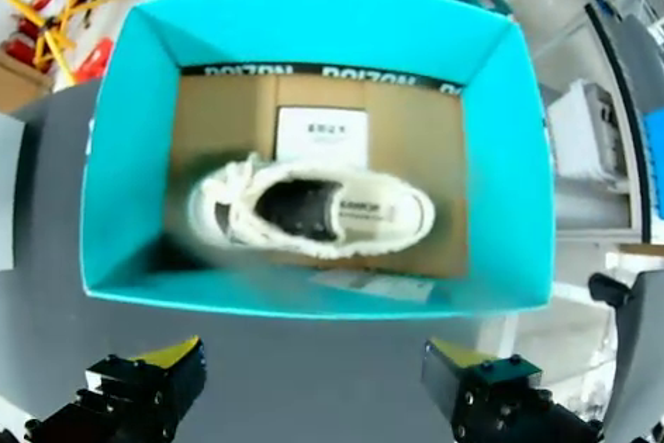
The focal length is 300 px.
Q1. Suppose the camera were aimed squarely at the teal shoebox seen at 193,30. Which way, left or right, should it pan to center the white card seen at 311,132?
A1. right

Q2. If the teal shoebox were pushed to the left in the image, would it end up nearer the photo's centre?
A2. no

